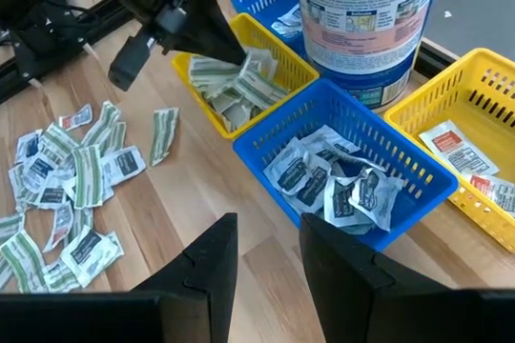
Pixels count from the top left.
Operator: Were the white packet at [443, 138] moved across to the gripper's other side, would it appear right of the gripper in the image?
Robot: No
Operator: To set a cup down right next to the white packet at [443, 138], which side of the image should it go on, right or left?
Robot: Right
